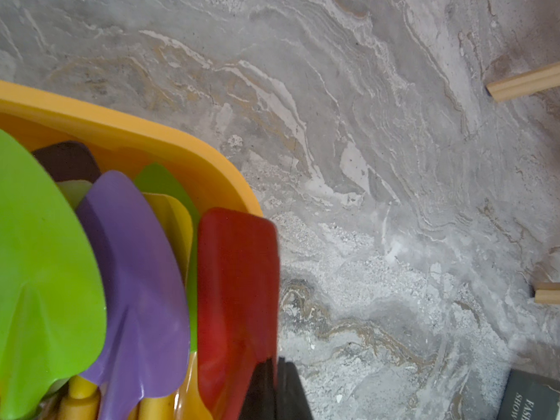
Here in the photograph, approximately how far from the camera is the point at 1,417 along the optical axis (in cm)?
10.0

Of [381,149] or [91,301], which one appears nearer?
[91,301]

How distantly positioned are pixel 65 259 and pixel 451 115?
0.270 meters

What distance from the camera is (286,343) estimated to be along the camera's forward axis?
0.653 feet

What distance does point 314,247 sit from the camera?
0.202 metres

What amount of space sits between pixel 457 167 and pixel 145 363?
0.256m

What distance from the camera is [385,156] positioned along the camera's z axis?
21.7cm

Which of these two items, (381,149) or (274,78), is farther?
(381,149)

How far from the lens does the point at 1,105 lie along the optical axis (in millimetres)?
96

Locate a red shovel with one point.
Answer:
(234,282)

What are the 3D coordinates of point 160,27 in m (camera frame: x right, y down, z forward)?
(-0.070, -0.099, 0.167)

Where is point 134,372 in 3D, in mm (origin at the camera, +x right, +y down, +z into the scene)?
(-59, 62, 113)

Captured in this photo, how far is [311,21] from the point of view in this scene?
19.4 cm

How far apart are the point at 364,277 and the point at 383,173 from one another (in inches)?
2.98

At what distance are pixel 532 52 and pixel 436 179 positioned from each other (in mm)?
148

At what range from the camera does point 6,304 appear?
0.098 metres

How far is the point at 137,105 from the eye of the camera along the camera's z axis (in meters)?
0.165

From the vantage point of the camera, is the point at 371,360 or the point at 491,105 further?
the point at 491,105
